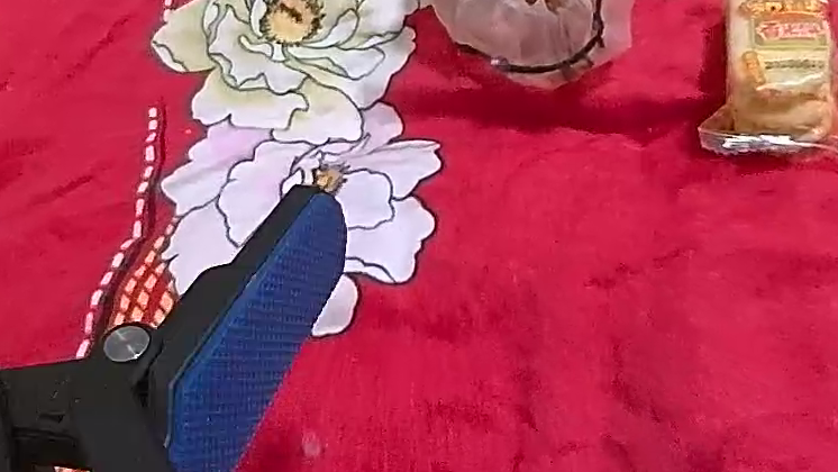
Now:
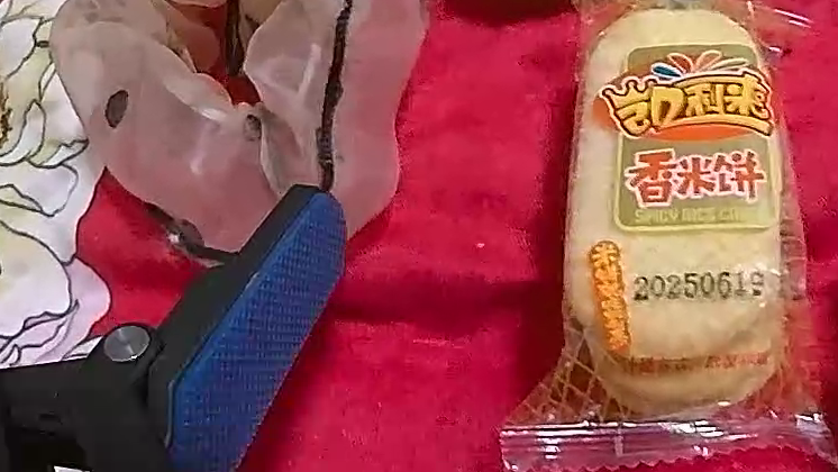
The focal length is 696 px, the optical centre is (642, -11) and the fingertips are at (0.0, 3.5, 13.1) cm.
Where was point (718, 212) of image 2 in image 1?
[802, 42]
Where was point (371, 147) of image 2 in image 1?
[618, 27]
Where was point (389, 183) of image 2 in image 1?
[626, 46]
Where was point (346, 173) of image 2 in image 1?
[608, 35]
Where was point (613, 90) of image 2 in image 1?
[747, 2]
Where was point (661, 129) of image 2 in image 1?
[771, 15]
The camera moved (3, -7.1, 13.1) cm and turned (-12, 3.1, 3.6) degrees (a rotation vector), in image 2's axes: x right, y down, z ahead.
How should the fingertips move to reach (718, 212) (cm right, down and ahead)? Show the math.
In image 1: (802, 42)
Lens distortion: small
Without the rotation = (802, 42) rotated by (12, -3.1, -3.6) degrees = (762, -113)
Disparity in y = -113 - 212 = -325 px
Pixels from centre = -113 - (-11) = -102 px
Depth = (focal length * move down - pixels from centre * move ahead) / disparity = (696 * (-7.1) - (-102) * 13.1) / (-325) = (-4941.6 - (-1336.2)) / (-325) = -3605.4 / (-325) = 11.1 cm
Right of the camera: about 1.3 cm
Down from the camera: about 3.7 cm
From the fingertips = (right, down, depth) - fingertips = (1.3, 3.7, 11.1) - (0.0, 3.5, 13.1) = (1.3, 0.2, -2.0) cm
Between the fingers? yes
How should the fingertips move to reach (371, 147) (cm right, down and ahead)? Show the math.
In image 1: (618, 27)
Lens distortion: large, but it has little effect on this depth
Without the rotation = (618, 27) rotated by (12, -3.1, -3.6) degrees = (577, -117)
Disparity in y = -117 - 147 = -264 px
Pixels from centre = -117 - (-11) = -106 px
Depth = (focal length * move down - pixels from centre * move ahead) / disparity = (696 * (-7.1) - (-106) * 13.1) / (-264) = (-4941.6 - (-1388.6)) / (-264) = -3553 / (-264) = 13.5 cm
Right of the camera: about -5.6 cm
Down from the camera: about 3.3 cm
From the fingertips = (right, down, depth) - fingertips = (-5.6, 3.3, 13.5) - (0.0, 3.5, 13.1) = (-5.6, -0.2, 0.4) cm
Between the fingers? no
